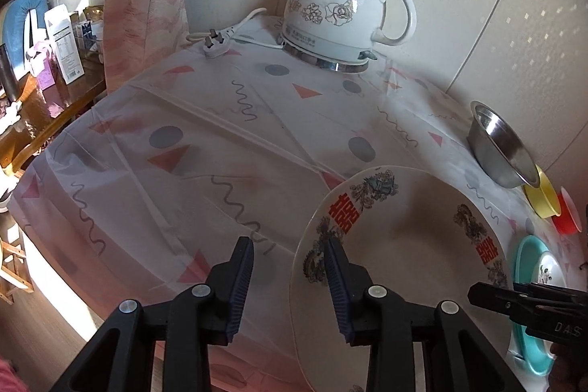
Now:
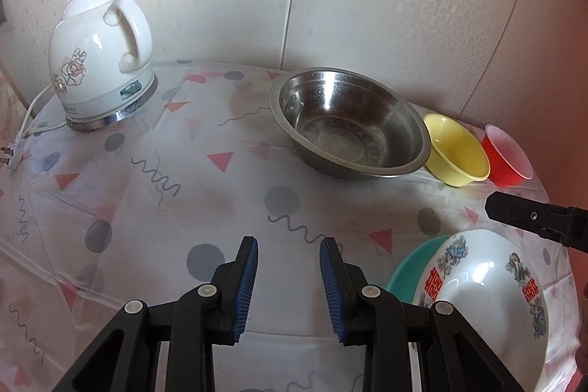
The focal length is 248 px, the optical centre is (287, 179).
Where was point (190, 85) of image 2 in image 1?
[397, 76]
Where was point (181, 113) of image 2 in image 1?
[399, 93]
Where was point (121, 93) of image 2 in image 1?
[360, 54]
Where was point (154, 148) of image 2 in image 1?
[390, 108]
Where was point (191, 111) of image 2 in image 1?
[405, 95]
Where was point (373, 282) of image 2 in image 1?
[510, 245]
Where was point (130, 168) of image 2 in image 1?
[375, 112]
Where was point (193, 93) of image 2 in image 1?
[401, 82]
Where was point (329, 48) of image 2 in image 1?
[483, 93]
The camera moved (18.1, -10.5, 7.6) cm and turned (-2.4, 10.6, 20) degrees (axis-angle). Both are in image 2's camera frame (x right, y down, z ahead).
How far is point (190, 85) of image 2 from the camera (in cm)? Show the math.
Match in image 1: (397, 76)
Lens distortion: too large to triangulate
Estimated depth ≈ 31.3 cm
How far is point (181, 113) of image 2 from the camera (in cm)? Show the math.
Match in image 1: (399, 93)
Lens distortion: too large to triangulate
Estimated depth ≈ 27.5 cm
